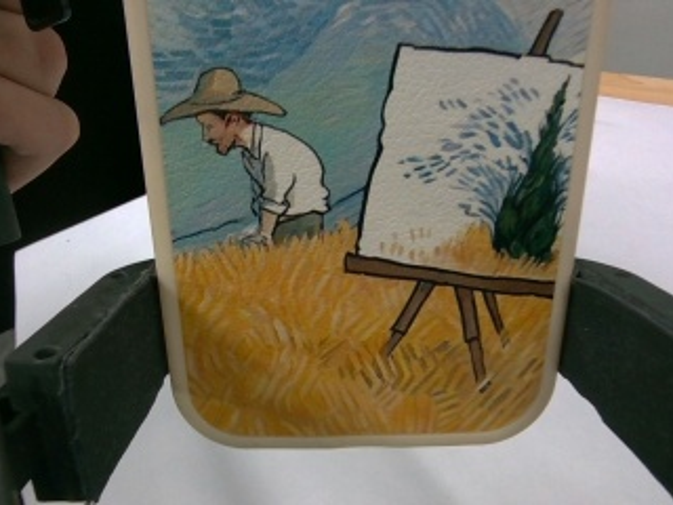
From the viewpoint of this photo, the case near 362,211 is 75 mm away.
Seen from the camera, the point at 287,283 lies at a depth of 78 mm.
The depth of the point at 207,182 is 74 mm.
